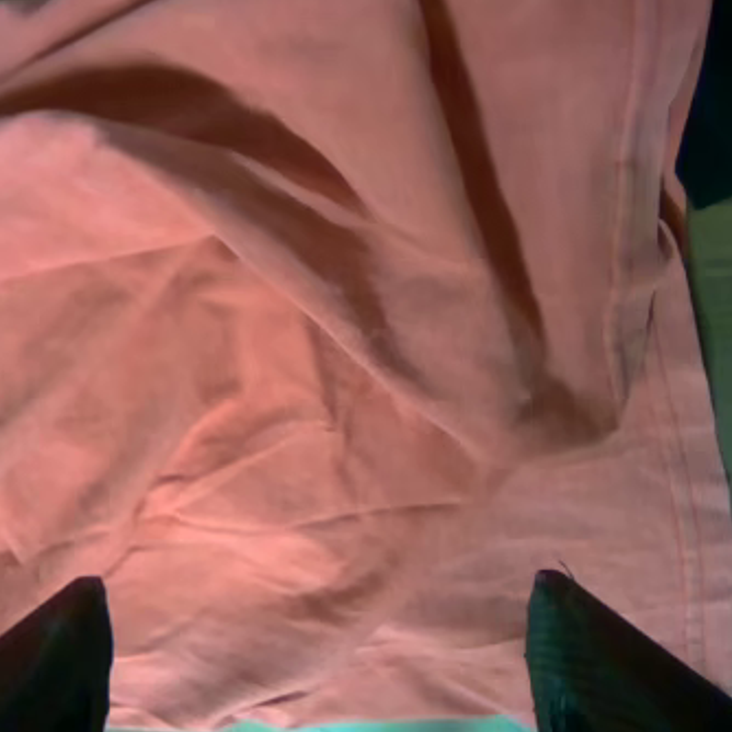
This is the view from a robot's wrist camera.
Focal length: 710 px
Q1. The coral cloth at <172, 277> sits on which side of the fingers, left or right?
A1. Confirmed: left.

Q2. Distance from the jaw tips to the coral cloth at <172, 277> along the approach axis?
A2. The coral cloth at <172, 277>: 0.178 meters.

